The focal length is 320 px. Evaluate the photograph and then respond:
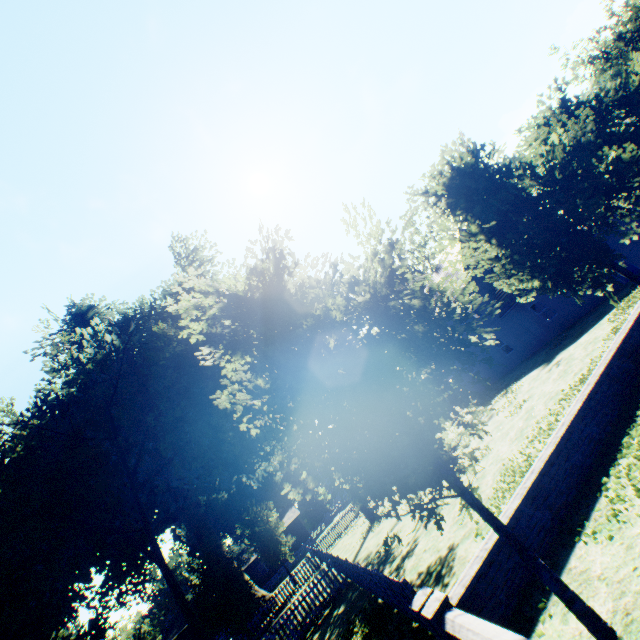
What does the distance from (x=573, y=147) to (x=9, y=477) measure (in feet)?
81.4

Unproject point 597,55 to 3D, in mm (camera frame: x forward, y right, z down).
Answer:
(37625, 32628, -31099)

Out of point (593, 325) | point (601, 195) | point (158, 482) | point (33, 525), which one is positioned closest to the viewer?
point (601, 195)

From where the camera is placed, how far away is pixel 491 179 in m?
8.50

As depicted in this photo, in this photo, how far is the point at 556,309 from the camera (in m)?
21.3

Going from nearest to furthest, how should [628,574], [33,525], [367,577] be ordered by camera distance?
[628,574], [367,577], [33,525]

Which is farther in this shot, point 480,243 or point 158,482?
point 158,482

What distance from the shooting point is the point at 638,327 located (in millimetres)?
9172

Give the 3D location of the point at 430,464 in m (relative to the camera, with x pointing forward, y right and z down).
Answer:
(4.69, 1.62, 2.12)

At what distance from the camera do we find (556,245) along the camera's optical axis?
8258mm

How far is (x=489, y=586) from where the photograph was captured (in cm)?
554

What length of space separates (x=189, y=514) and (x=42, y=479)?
65.0 ft

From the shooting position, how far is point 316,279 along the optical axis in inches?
250

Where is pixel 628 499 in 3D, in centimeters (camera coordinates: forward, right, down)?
(526, 507, 295)

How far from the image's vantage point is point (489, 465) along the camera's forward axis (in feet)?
40.1

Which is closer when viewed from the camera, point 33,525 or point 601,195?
point 601,195

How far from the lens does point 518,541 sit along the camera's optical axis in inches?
170

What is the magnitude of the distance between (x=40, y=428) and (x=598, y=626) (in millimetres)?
19710

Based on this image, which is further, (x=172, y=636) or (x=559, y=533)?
(x=172, y=636)

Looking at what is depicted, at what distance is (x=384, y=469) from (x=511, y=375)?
23537 millimetres

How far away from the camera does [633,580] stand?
13.7 ft

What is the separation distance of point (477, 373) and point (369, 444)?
1911 mm

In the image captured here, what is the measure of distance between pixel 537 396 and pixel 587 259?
854 cm
